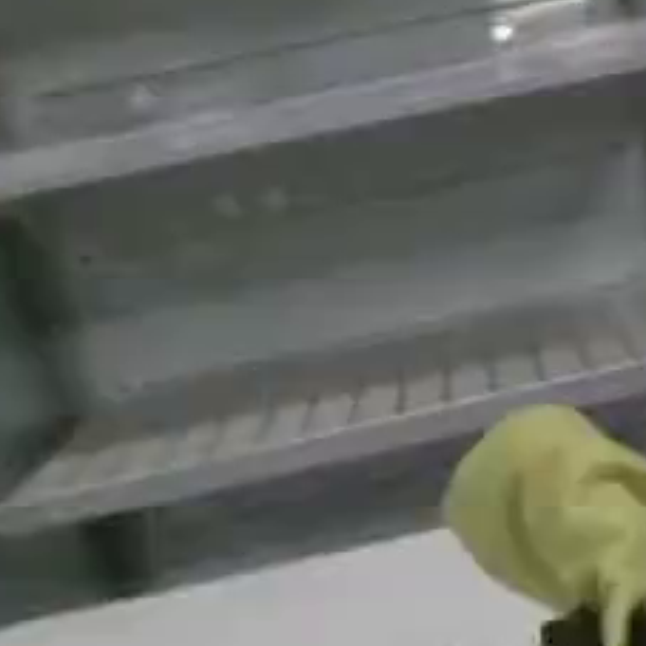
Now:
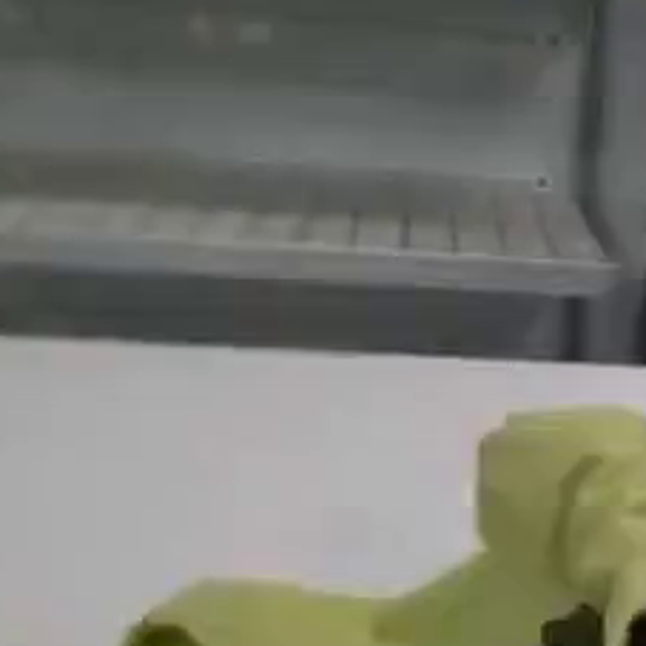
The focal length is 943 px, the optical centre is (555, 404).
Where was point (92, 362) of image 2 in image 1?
[374, 563]
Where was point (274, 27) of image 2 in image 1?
[364, 211]
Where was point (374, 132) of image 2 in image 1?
[473, 276]
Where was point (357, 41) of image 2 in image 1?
[438, 201]
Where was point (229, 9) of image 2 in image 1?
[321, 208]
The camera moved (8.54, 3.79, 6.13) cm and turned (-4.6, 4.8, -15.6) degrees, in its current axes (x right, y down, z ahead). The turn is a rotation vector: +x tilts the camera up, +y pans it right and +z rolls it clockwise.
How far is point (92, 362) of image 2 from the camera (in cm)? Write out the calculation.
Same point in image 1: (374, 563)
Lens distortion: small
With the camera's turn undone = (374, 563) rotated by (4.6, -4.8, 15.6) degrees = (267, 424)
Parallax in x = 267 - 92 = 175 px
Pixels from centre = 267 - 555 = -288 px
Depth = (focal length * move right - pixels from centre * move ahead) / parallax = (943 * 8.54 - (-288) * 6.13) / 175 = (8053.22 - (-1765.44)) / 175 = 9818.66 / 175 = 56.1 cm
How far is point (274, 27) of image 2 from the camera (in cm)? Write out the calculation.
Same point in image 1: (364, 211)
Lens distortion: small
With the camera's turn undone = (364, 211) rotated by (4.6, -4.8, 15.6) degrees = (348, 70)
Parallax in x = 348 - 274 = 74 px
Pixels from centre = 348 - 555 = -207 px
Depth = (focal length * move right - pixels from centre * move ahead) / parallax = (943 * 8.54 - (-207) * 6.13) / 74 = (8053.22 - (-1268.91)) / 74 = 9322.13 / 74 = 126.0 cm
